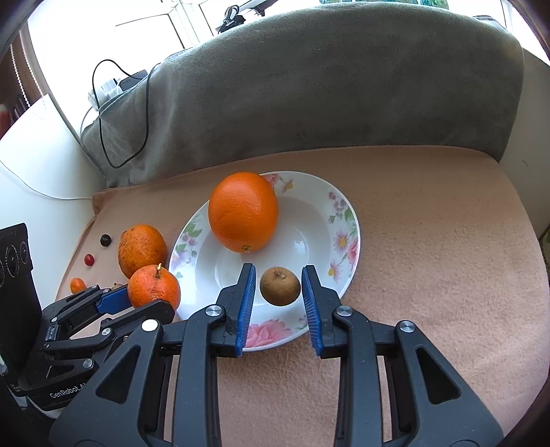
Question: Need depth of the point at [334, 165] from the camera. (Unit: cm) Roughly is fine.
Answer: 24 centimetres

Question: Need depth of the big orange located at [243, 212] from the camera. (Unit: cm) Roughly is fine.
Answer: 17 centimetres

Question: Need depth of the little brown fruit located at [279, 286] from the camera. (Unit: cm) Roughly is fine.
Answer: 11 centimetres

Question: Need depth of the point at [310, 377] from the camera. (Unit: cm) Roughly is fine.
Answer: 12 centimetres

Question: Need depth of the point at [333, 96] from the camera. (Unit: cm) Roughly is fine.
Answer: 20 centimetres

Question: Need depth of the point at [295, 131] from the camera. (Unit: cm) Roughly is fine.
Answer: 24 centimetres

